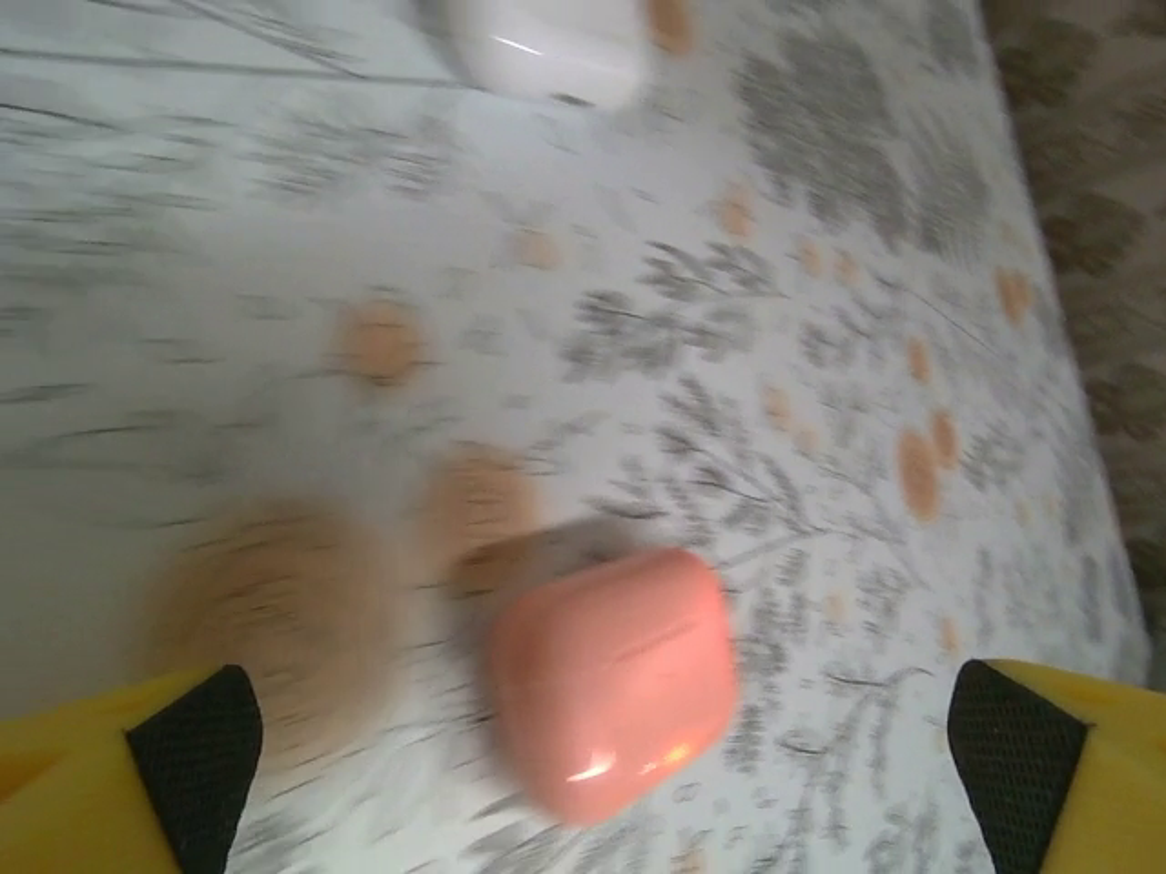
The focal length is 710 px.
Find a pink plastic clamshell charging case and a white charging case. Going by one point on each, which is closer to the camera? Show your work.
Pink plastic clamshell charging case: pixel (613, 674), depth ≈ 12.7 cm
White charging case: pixel (580, 53), depth ≈ 15.7 cm
Comparison: 12.7 < 15.7
Answer: pink plastic clamshell charging case
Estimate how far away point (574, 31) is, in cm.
15.6
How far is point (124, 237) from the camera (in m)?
0.105
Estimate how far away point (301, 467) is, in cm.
11.7
